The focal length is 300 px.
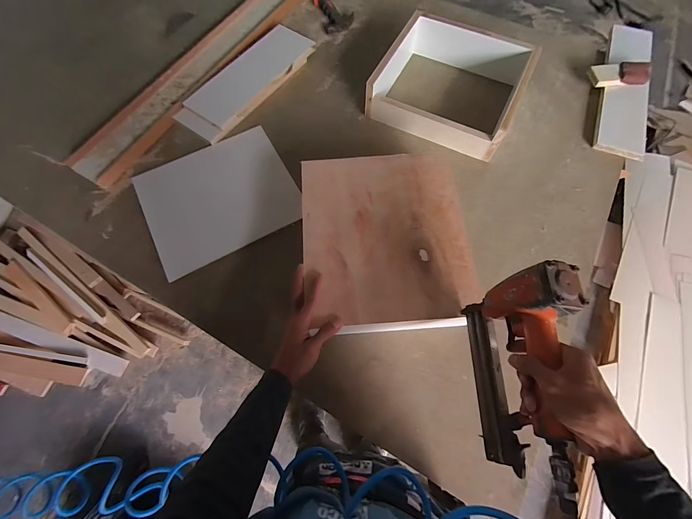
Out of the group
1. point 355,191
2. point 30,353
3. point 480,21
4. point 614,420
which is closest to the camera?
point 614,420

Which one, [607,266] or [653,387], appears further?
[607,266]

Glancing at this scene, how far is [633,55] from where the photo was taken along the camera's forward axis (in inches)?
33.23

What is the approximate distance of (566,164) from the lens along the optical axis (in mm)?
742

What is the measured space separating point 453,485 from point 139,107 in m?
1.062

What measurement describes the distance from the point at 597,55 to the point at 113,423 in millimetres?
2071

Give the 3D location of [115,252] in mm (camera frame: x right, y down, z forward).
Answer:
(-494, -14, 652)

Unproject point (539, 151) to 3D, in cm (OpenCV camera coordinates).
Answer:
(48.4, -27.0, 76.2)

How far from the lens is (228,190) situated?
2.400ft

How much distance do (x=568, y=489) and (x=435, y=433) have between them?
236 mm

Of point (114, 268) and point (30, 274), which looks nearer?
point (114, 268)

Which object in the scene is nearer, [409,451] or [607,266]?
[409,451]

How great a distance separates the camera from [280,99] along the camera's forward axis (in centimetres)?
80.4

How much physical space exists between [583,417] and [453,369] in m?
0.286

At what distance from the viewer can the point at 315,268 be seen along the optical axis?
536 millimetres

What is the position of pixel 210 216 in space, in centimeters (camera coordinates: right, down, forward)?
(-31.7, -10.1, 71.1)

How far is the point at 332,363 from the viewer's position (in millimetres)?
591

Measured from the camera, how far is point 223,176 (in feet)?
2.401

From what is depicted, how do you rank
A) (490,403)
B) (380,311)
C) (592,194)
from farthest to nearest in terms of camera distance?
(592,194), (380,311), (490,403)

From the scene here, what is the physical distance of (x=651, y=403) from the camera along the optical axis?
1.168 metres

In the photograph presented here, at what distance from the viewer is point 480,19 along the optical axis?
940 mm

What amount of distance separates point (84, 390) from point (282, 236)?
1269 millimetres

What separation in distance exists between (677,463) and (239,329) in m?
1.587
